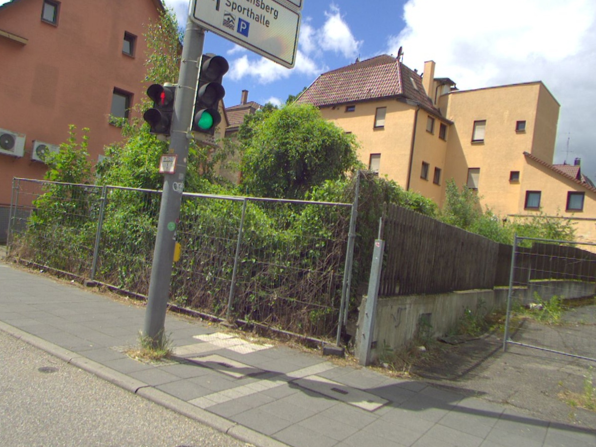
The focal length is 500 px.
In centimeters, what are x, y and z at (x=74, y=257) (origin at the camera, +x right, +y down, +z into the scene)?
(-461, 67, 974)

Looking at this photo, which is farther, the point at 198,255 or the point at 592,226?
the point at 592,226

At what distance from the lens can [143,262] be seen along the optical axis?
869 centimetres

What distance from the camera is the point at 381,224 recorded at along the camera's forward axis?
660 cm

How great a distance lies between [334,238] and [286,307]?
1.26 m

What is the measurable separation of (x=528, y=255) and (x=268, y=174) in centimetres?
936

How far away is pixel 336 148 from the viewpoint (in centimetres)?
1217

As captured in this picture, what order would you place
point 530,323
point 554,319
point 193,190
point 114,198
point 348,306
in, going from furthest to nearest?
point 554,319, point 530,323, point 114,198, point 193,190, point 348,306

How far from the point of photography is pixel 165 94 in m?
5.40

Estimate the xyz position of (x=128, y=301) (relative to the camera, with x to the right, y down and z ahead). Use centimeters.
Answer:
(-299, 132, 846)

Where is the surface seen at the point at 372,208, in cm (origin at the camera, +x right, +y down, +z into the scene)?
(102, -20, 715)

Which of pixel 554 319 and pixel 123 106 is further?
pixel 123 106

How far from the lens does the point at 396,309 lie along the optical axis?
7.03m

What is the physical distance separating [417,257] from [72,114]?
1417 cm

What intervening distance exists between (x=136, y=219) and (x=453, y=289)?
6.11 metres

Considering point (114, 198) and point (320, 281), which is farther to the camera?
point (114, 198)

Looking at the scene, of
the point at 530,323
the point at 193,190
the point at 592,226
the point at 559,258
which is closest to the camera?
the point at 193,190

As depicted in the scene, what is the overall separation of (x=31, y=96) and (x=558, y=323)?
17.1 m

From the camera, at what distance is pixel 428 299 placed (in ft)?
27.4

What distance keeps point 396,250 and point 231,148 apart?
6921mm

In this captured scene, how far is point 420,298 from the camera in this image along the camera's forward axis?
7941 millimetres

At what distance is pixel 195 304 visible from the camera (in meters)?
7.95

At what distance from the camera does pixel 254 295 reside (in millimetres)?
7486
